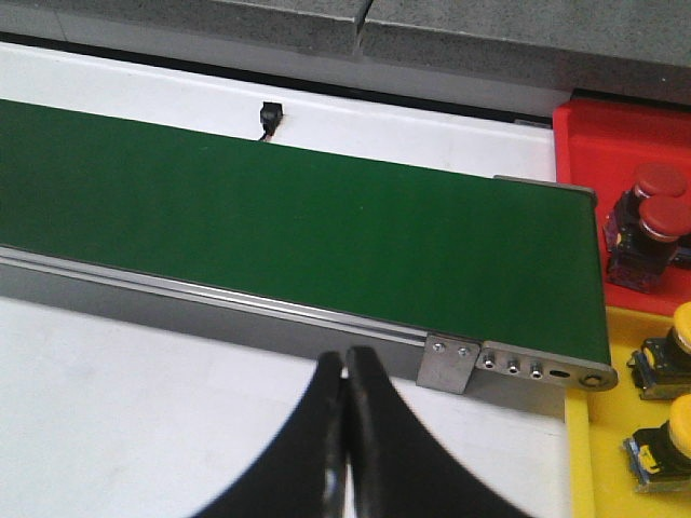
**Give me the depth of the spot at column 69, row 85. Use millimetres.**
608 millimeters.

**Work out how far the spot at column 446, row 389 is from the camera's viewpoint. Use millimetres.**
375 millimeters.

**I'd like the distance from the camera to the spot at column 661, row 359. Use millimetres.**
351 millimeters.

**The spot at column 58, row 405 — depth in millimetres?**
369 millimeters.

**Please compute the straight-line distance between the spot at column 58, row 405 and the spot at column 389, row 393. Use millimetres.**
354 millimeters.

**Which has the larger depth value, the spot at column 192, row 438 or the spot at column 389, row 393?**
The spot at column 192, row 438.

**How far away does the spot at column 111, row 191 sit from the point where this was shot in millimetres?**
404 millimeters.

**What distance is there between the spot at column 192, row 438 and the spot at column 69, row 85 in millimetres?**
451 millimeters.

